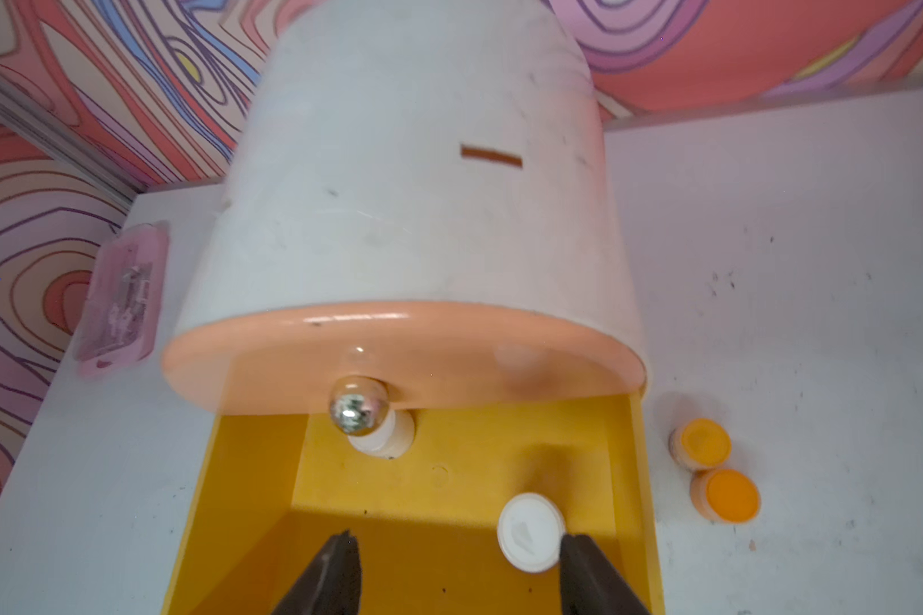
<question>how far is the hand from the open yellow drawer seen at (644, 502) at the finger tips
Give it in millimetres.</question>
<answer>Right now, the open yellow drawer seen at (644, 502) is 96 millimetres from the gripper tips.</answer>
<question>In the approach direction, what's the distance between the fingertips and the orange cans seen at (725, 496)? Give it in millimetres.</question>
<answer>The axial distance from the jaws to the orange cans seen at (725, 496) is 125 millimetres.</answer>
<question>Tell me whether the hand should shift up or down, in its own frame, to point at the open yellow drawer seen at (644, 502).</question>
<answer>For pointing at the open yellow drawer seen at (644, 502), the required vertical shift in gripper coordinates is down.</answer>
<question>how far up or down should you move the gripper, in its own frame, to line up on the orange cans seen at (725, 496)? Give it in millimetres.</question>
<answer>The up/down move of the end effector in its own frame that lines it up with the orange cans seen at (725, 496) is 114 millimetres down.</answer>
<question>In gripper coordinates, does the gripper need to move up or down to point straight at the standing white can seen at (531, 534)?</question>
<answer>To aim directly at the standing white can seen at (531, 534), the end effector must shift, in its own frame, down.</answer>
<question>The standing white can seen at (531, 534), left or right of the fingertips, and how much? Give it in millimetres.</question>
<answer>Seen from the wrist camera, the standing white can seen at (531, 534) is offset from the fingertips by 33 millimetres to the right.</answer>
